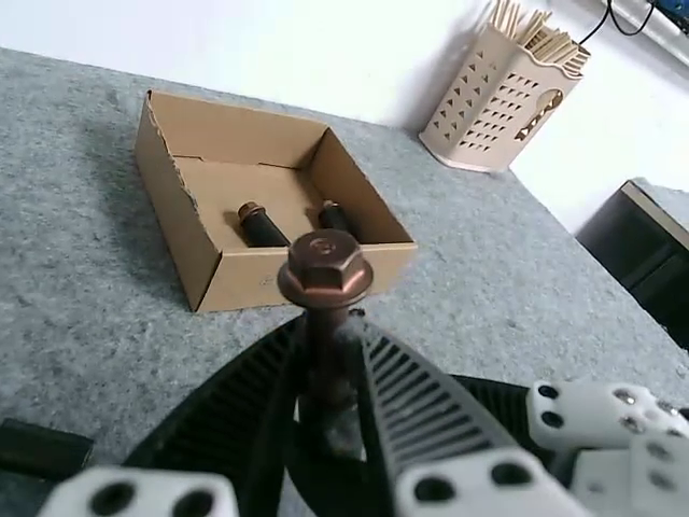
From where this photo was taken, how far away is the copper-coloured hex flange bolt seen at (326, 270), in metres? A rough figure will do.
0.10
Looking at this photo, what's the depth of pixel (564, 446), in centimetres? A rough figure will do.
11
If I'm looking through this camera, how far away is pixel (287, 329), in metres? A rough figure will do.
0.12
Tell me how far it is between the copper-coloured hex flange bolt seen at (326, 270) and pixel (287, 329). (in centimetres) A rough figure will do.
2
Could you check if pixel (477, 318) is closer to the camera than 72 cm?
Yes.
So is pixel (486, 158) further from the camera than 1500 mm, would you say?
No.
